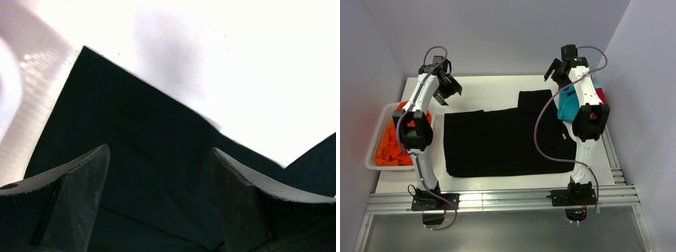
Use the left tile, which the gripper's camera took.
How far does the black shirt at (147, 158) sit from the gripper fingertips? -> ~0.171 metres
